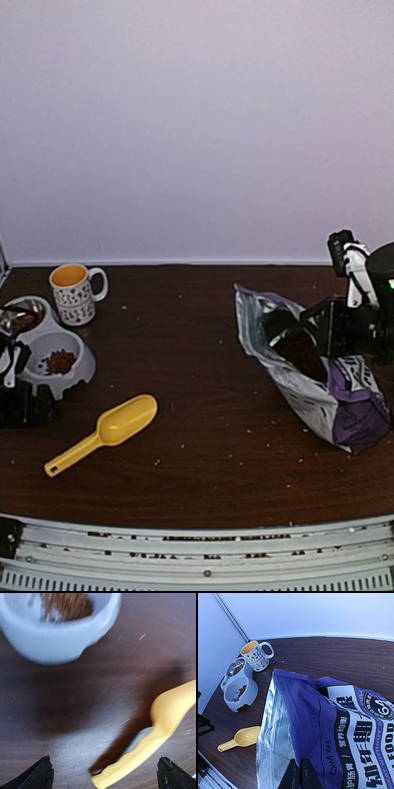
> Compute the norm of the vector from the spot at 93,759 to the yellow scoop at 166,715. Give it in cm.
Around 11 cm.
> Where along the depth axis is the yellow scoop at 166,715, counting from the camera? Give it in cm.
I'd estimate 16 cm.
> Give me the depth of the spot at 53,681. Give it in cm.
It's about 16 cm away.
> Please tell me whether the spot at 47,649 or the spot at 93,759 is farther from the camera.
The spot at 93,759 sits farther back.
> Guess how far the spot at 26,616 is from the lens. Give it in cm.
Close to 14 cm.
